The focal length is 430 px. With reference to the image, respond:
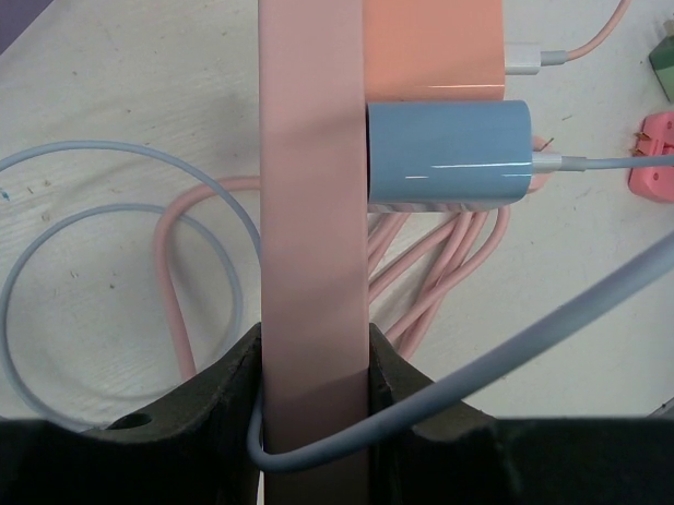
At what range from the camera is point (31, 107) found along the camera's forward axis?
0.20 meters

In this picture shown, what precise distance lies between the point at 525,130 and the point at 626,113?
0.974 feet

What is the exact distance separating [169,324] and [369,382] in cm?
16.3

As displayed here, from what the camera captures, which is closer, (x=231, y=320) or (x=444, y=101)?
(x=444, y=101)

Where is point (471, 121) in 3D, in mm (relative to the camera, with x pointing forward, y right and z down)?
(99, 31, -30)

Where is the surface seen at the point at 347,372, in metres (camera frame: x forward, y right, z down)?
(0.102, 0.003, 0.029)

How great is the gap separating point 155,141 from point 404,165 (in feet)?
0.55

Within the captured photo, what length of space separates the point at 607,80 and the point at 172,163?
31.3 cm

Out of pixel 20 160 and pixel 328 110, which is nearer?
pixel 328 110

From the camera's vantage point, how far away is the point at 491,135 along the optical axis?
0.322 feet

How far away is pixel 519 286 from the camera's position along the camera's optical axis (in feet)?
1.00

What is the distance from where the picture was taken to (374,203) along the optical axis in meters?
0.10

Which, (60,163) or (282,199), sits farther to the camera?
(60,163)

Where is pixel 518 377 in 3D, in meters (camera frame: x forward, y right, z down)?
(0.315, 0.136, 0.094)

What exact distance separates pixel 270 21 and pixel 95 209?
162mm

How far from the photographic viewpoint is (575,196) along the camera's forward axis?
0.31 metres

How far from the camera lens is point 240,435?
0.09 meters

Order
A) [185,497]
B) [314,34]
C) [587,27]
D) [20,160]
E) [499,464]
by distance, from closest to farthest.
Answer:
[499,464] < [185,497] < [314,34] < [20,160] < [587,27]

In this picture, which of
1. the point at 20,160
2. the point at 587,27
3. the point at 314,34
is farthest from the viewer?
the point at 587,27

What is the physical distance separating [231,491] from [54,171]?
7.51 inches

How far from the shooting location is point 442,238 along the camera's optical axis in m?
0.28

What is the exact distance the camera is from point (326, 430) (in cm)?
10.2

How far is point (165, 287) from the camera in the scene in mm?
228
